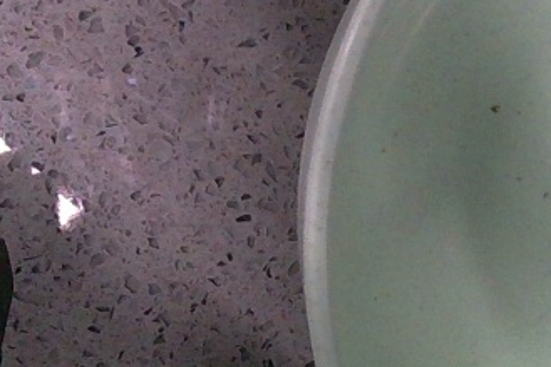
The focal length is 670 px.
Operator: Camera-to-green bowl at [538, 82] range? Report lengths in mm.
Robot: 132 mm
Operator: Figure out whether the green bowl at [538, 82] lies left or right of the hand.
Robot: right
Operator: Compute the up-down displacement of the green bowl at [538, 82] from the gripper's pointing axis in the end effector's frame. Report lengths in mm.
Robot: 8 mm up
